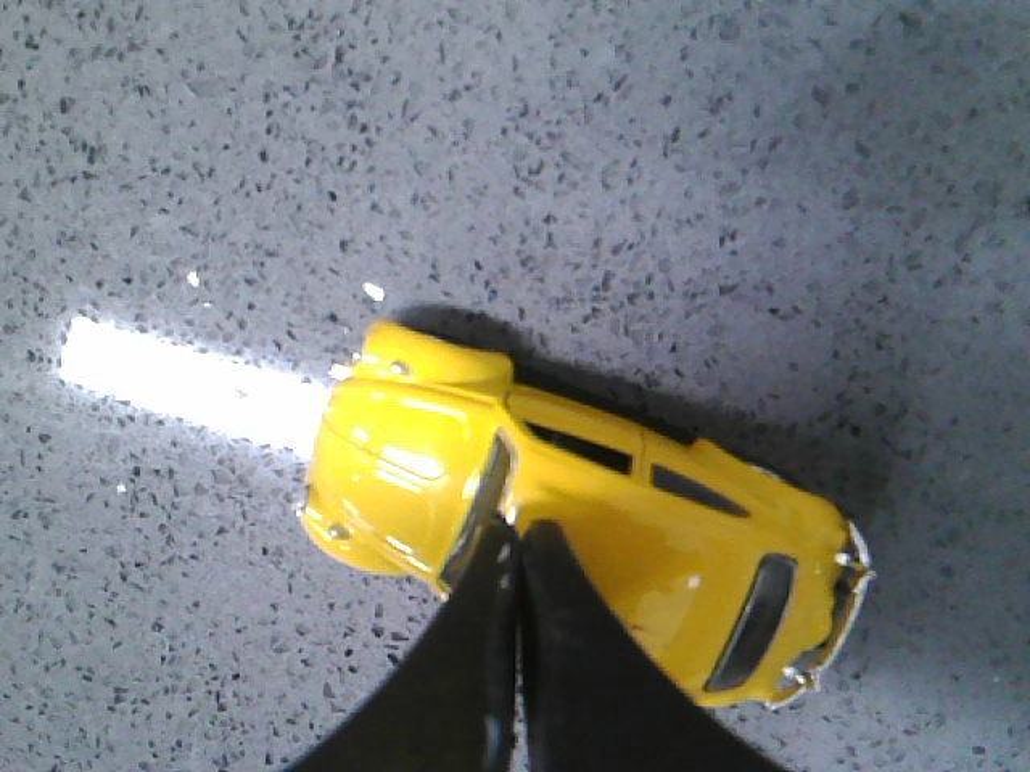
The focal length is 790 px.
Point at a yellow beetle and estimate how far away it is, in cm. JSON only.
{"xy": [734, 571], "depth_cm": 12.9}
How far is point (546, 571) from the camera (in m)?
0.097
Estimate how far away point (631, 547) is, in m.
0.126
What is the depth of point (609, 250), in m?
0.160
